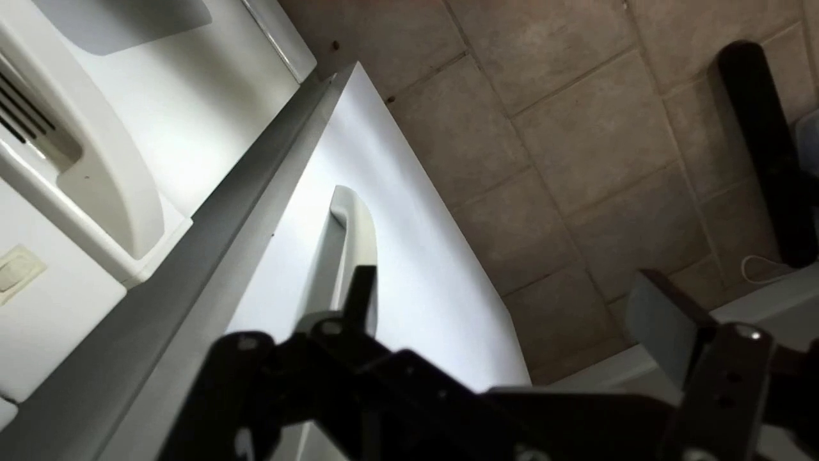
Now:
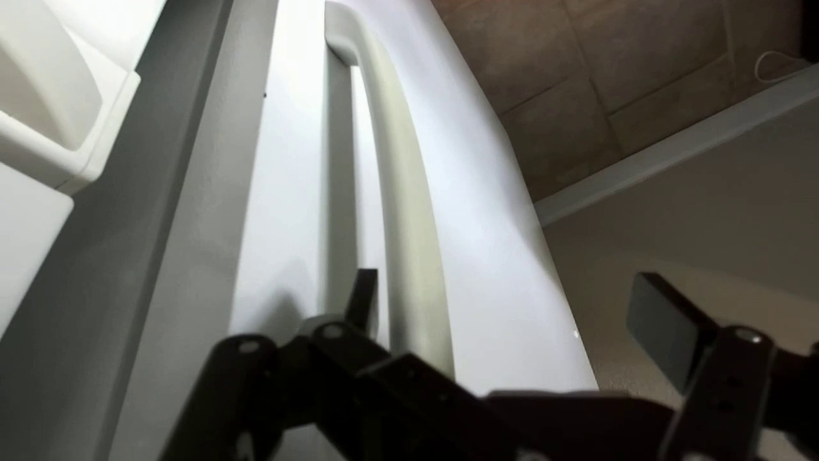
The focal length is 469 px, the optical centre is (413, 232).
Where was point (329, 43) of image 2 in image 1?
[331, 211]
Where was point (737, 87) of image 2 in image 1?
[729, 285]
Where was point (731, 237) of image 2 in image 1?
hidden
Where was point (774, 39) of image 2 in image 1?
[753, 245]
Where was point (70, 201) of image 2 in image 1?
[125, 291]
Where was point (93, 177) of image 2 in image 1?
[144, 279]
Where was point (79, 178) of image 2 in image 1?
[135, 279]
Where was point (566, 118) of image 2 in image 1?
[567, 303]
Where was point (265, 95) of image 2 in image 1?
[273, 235]
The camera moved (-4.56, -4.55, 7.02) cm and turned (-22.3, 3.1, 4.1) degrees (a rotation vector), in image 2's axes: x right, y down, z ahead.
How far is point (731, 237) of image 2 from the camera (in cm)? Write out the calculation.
In image 1: hidden, so can't triangulate
Estimated depth ≈ 108.4 cm
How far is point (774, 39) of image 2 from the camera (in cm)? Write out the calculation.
In image 1: (753, 245)
Lens distortion: small
Without the rotation = (753, 245) rotated by (22.3, -3.1, -4.1) degrees = (733, 32)
Disparity in x = 733 - 774 = -41 px
Pixels from centre = 733 - 413 = 320 px
Depth = (focal length × move right - pixels from centre × move ahead) / disparity = (469 × (-4.56) - 320 × 7.02) / (-41) = (-2138.64 - 2246.4) / (-41) = -4385.04 / (-41) = 107.0 cm
